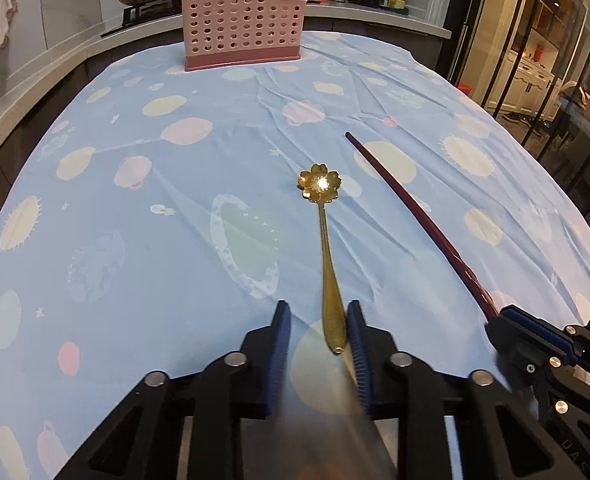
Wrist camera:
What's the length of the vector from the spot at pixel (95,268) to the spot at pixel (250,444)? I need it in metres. Close to 0.132 m.
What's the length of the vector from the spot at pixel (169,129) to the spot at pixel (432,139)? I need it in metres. Close to 0.256 m.
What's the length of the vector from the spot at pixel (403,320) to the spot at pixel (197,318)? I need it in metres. Close to 0.103 m.
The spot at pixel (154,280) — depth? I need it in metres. Its depth is about 0.134 m.
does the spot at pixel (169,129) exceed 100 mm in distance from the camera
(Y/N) Y
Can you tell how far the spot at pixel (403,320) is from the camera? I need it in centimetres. It's roughly 12.7 cm from the lens.
